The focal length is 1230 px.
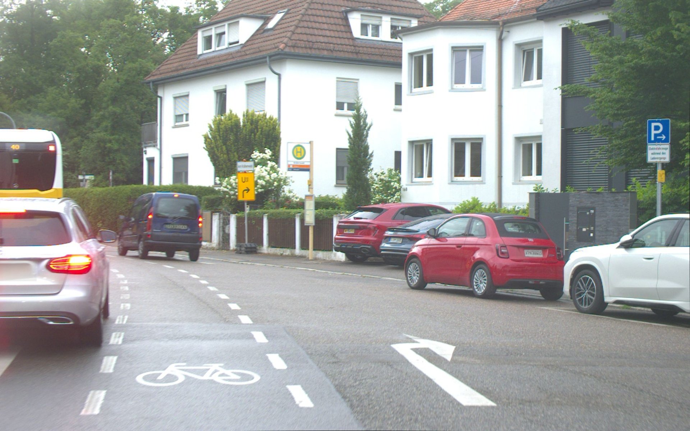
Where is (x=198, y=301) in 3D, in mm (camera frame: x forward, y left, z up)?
(16531, 1929, -1205)

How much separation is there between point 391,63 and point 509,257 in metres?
31.5

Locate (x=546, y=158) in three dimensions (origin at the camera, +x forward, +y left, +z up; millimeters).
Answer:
(39801, -6579, 1694)

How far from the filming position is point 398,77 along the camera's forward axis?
5212 centimetres

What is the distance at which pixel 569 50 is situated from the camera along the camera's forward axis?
38229mm

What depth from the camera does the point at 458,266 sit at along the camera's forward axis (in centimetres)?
2264

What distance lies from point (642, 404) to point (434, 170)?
1320 inches

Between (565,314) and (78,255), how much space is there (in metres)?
8.05

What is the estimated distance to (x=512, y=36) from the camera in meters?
40.8

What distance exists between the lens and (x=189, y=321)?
13736 millimetres

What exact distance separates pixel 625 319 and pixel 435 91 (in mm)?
26024

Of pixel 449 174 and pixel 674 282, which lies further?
pixel 449 174

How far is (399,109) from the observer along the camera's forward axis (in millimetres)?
52157

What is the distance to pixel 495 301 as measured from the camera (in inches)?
738

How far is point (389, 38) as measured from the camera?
170 feet

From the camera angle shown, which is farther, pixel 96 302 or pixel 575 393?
pixel 96 302

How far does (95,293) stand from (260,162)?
2832cm

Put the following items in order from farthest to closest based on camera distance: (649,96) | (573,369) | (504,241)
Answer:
(649,96) > (504,241) > (573,369)

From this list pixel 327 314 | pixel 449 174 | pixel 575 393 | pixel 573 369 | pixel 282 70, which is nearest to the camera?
pixel 575 393

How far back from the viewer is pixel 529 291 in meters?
22.4

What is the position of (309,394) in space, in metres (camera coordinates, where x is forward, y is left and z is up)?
(8.96, 0.24, -1.33)

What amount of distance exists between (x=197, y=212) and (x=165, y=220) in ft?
2.99
